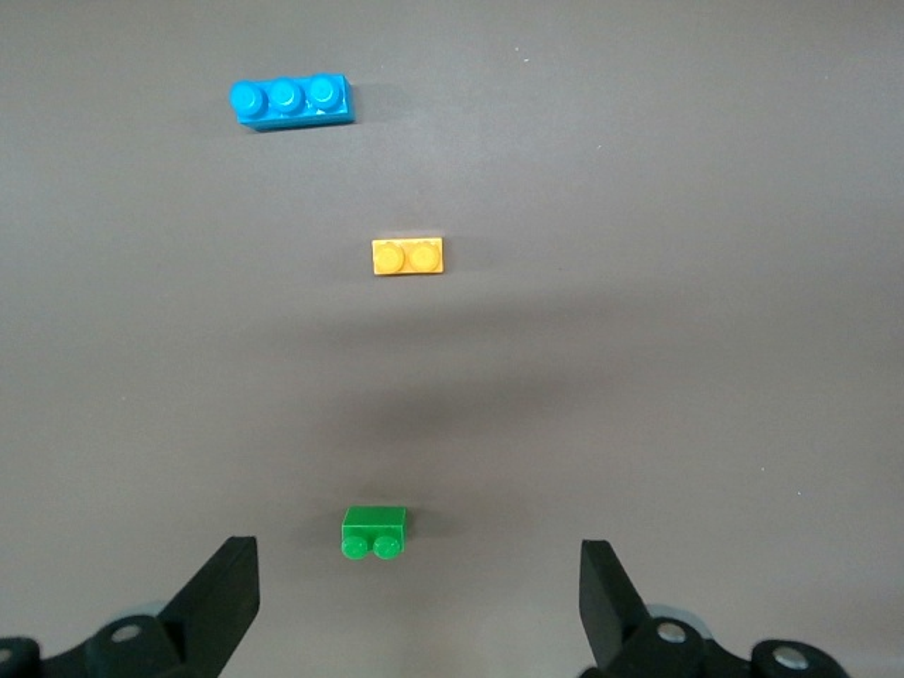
[request] Turned upside down by a half turn, would the image show the blue three-stud brick at (x=291, y=100) in its left half?
[reply] No.
[request] In an unaltered print of this photo, which half, left or right, should you tell a friend to check for the blue three-stud brick at (x=291, y=100)?
[reply] Left.
[request] If this photo were turned upside down, which would then appear higher in it: the green two-stud brick at (x=376, y=533) or the yellow block at (x=410, y=257)?
[reply] The green two-stud brick.
